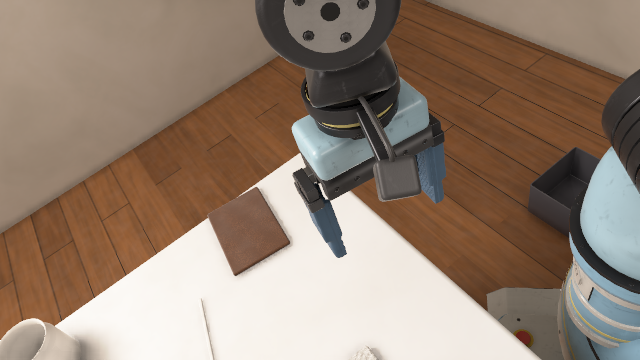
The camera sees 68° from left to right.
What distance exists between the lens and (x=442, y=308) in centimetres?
67.1

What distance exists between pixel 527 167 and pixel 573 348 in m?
1.020

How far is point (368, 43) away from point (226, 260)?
0.627 metres

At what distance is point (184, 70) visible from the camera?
2.322 m

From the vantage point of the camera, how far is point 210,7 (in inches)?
87.75

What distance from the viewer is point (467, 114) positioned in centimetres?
194.7

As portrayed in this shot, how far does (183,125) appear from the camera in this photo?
240.3 centimetres

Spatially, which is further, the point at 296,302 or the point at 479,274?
the point at 479,274

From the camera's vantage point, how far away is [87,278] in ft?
6.253

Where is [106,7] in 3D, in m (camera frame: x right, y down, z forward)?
(-0.894, -0.722, 1.974)

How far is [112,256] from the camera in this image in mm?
1948

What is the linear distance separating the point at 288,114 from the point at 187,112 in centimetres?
58.1

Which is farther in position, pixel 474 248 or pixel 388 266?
pixel 474 248

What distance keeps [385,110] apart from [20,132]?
7.170 feet

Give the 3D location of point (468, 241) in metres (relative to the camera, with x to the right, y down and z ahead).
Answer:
(0.497, 0.206, 1.576)

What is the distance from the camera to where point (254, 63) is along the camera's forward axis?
2.529 m

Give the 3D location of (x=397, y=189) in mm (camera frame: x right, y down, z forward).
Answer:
(45, 5, 271)

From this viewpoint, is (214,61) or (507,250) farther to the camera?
(214,61)

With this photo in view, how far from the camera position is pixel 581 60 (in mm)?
1968

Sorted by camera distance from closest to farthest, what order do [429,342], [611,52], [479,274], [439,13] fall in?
[429,342] → [479,274] → [611,52] → [439,13]

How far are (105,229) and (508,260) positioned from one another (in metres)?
1.638

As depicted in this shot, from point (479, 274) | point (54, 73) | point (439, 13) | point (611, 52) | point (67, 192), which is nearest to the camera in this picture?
point (479, 274)

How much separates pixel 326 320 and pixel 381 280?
103 millimetres
